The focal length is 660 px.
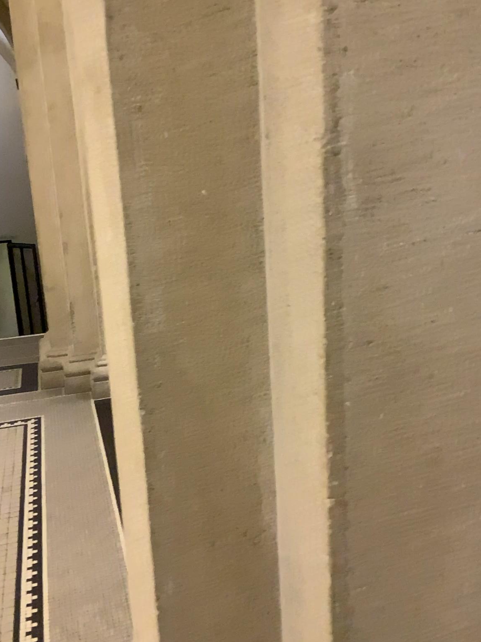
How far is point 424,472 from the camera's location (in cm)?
80

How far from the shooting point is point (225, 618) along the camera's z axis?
3.23 feet

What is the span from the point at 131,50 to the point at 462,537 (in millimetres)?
716

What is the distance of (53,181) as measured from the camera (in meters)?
4.44

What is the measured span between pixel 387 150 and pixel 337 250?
0.38ft

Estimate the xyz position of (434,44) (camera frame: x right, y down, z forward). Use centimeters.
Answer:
(20, -28, 68)

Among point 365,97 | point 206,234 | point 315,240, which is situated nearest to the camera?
point 365,97

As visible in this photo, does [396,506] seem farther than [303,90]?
Yes

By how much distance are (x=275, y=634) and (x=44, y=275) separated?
4032mm

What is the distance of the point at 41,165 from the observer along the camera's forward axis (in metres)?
4.44

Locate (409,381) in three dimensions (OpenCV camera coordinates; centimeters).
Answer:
(19, 7, 76)

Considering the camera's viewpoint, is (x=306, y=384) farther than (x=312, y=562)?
No

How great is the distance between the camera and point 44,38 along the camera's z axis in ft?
13.9

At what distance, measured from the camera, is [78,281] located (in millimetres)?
4565

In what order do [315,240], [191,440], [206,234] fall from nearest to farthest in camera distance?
[315,240], [206,234], [191,440]

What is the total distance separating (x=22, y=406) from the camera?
435cm

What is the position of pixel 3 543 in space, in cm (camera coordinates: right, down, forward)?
(-100, 94, 280)

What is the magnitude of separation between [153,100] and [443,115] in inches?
13.0

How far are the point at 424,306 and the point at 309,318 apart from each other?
0.43 feet

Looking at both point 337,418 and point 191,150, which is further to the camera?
point 191,150

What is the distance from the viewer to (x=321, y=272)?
707mm

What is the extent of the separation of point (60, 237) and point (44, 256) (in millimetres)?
213

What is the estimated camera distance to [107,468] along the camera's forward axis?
3428 millimetres
